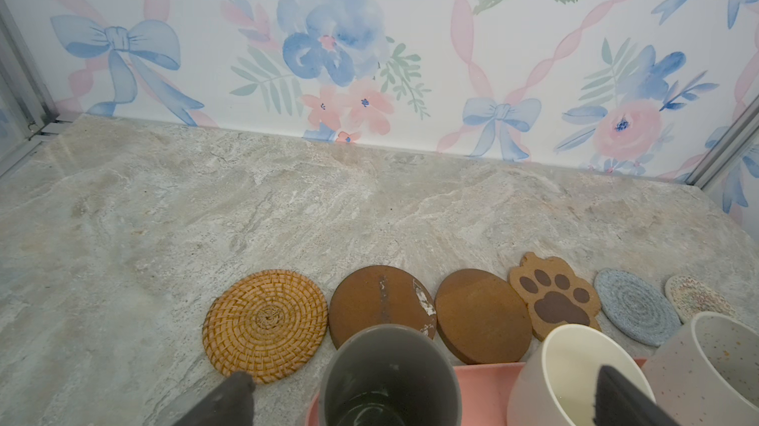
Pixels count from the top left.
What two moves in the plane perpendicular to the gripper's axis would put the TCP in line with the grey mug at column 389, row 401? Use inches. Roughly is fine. left 1 inch and down 7 inches
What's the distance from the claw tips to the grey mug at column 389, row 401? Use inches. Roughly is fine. approx 8 inches
